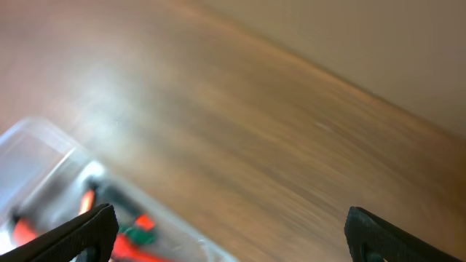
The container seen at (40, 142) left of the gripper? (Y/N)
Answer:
Y
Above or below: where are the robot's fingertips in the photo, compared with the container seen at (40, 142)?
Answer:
below
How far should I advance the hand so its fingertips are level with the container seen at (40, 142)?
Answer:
0.256 m
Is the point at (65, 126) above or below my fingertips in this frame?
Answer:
above
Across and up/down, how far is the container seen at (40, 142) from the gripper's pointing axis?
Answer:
left: 0.305 m, down: 0.101 m
